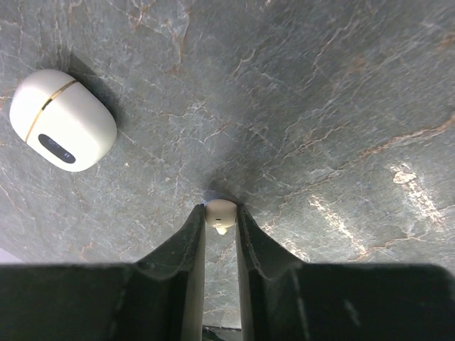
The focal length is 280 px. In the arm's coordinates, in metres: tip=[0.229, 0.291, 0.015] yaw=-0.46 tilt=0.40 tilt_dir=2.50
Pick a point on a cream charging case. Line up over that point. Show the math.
Cream charging case: pixel (57, 116)
Spot straight below the gripper: (222, 209)
Error right in the image ≈ -0.065 m
Error up in the image ≈ 0.055 m
Image right, in the arm's axes = (cos(yaw), sin(yaw)) = (cos(-0.46), sin(-0.46)) = (0.896, -0.444)
Image up, in the arm's axes = (-sin(yaw), cos(yaw)) = (0.444, 0.896)
Move = error right × image right + error up × image up = -0.065 × (0.896, -0.444) + 0.055 × (0.444, 0.896) = (-0.034, 0.078) m
New position = tip + move = (0.229, 0.291) + (-0.034, 0.078) = (0.195, 0.369) m
Distance to move = √((-0.034)² + 0.078²) = 0.085 m
Already lined up (within 0.02 m)? 0.085 ≥ 0.02, so no
